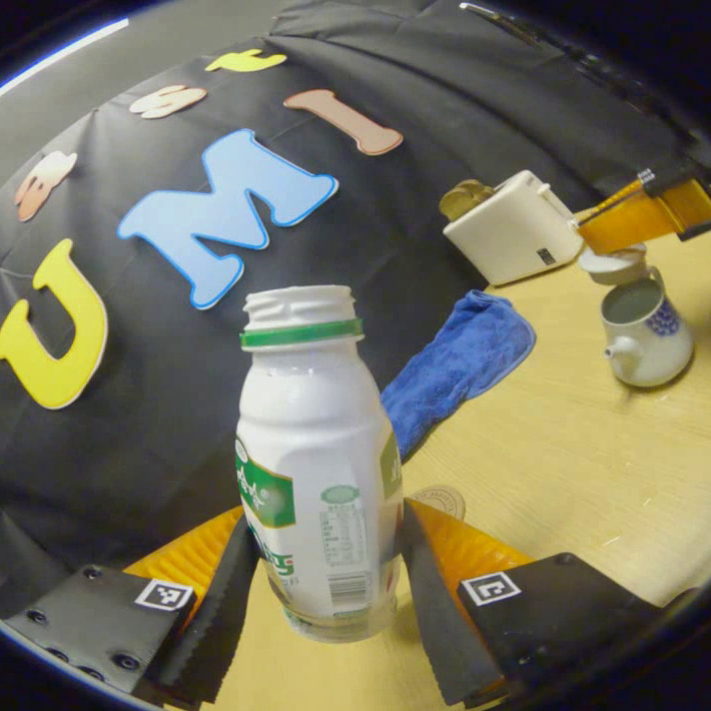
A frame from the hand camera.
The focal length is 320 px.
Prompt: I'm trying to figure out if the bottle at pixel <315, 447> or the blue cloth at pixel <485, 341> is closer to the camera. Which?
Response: the bottle

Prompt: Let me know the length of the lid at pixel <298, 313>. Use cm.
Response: 3.1 cm

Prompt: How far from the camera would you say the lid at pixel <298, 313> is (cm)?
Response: 8.8 cm

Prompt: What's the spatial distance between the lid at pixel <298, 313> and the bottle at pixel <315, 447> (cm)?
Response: 4.2 cm

